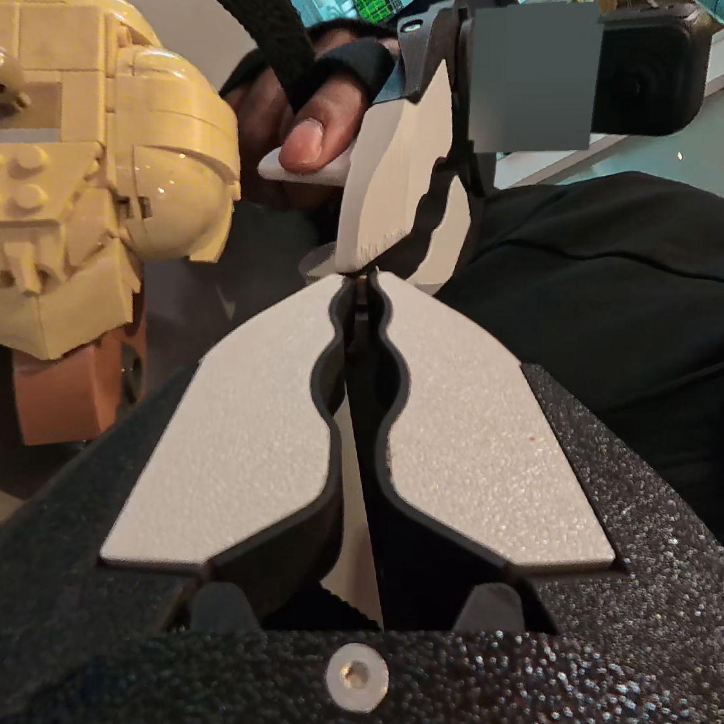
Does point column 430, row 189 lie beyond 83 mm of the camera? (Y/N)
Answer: Y
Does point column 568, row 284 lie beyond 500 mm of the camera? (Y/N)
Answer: N
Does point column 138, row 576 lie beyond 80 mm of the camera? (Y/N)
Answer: N
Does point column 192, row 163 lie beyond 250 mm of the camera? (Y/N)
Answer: N
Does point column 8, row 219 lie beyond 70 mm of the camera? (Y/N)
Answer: Y
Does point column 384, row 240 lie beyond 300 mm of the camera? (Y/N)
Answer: N
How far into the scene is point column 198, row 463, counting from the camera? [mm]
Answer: 77 mm
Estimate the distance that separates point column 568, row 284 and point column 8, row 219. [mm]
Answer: 300 mm
